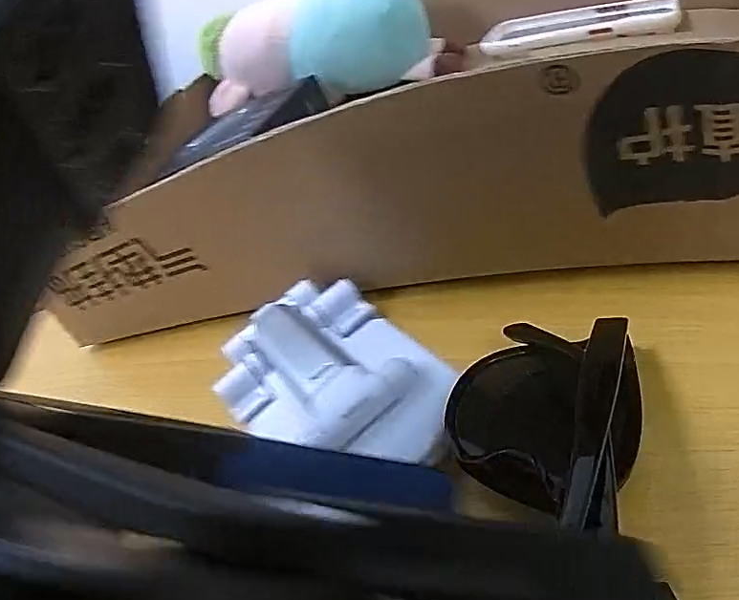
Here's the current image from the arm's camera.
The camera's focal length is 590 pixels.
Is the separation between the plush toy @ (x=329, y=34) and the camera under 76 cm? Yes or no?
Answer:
Yes
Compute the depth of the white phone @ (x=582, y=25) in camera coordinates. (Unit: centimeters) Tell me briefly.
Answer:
39.7 cm or so.
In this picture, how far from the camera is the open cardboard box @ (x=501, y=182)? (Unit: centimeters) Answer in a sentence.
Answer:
Its depth is about 18.6 cm.
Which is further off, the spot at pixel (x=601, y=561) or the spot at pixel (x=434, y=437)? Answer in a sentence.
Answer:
The spot at pixel (x=434, y=437) is farther.
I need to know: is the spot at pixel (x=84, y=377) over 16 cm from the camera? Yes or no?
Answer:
Yes
